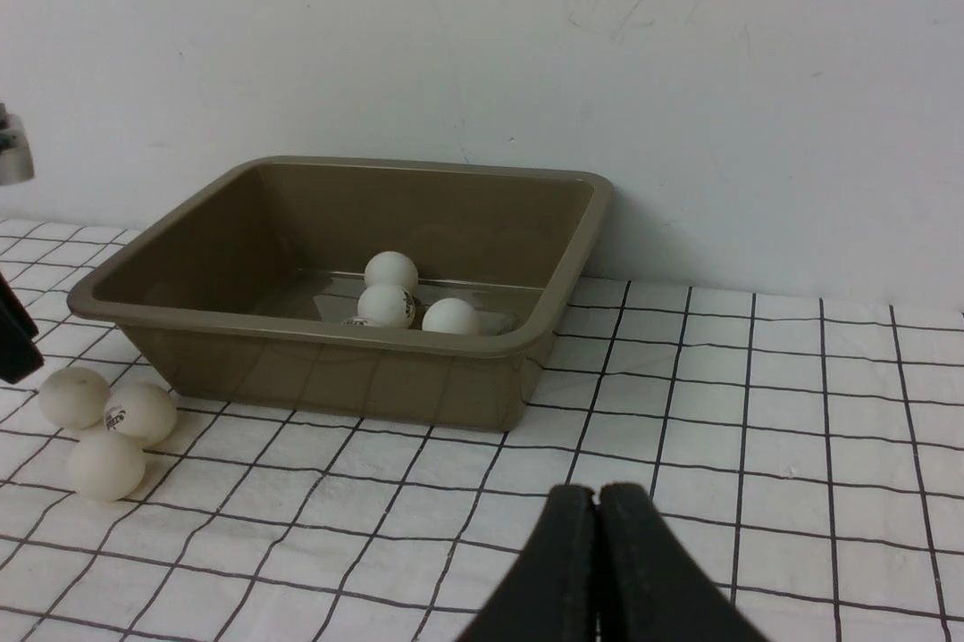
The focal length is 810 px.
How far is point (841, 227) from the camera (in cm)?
57.5
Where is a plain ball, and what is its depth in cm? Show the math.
Position in the image: (74, 390)
Edge pixels: (62, 428), (82, 368)
Span in the image = √((82 − 62)² + (428 − 368)²) = 63 px
Real span ≈ 3.8 cm
Depth = focal length × real span / span in the image = 810 × 3.8 / 63 = 48.9 cm
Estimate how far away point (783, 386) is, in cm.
52.8
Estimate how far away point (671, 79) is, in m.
0.54
